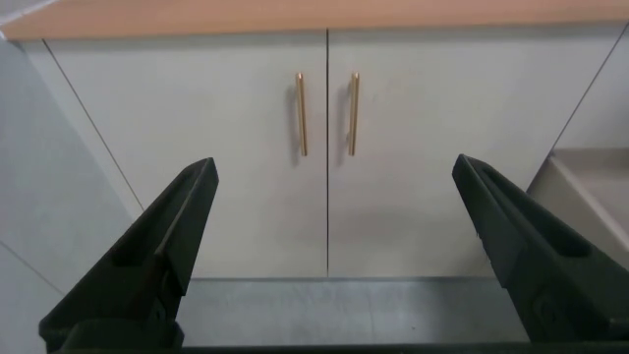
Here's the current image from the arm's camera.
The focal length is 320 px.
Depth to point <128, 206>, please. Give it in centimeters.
63.0 cm
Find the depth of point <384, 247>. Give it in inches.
28.6 in
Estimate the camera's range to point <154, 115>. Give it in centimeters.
48.3 cm
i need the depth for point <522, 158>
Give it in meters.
0.536 m
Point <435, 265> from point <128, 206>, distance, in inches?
27.0 in
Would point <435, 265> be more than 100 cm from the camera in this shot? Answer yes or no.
No
